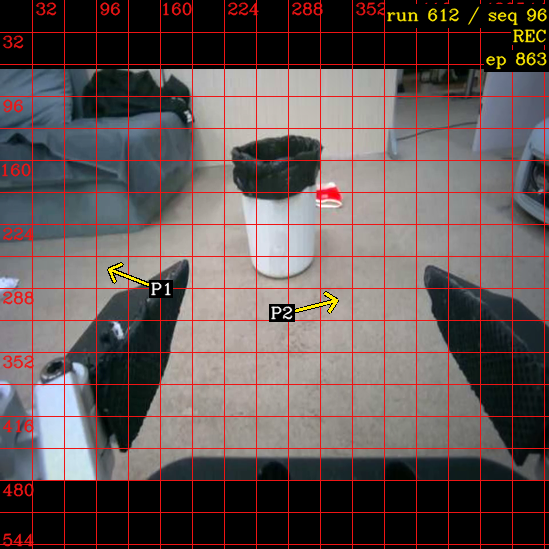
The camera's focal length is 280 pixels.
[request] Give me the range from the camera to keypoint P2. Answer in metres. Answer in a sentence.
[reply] Along the camera's viewing axis, keypoint P2 is 0.70 meters out.
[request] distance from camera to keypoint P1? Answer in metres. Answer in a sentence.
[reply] The distance between the lens and keypoint P1 is 0.92 meters.
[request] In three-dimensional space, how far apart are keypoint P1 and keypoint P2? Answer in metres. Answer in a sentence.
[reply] The 3D distance between keypoint P1 and keypoint P2 comes to 0.73 meters.
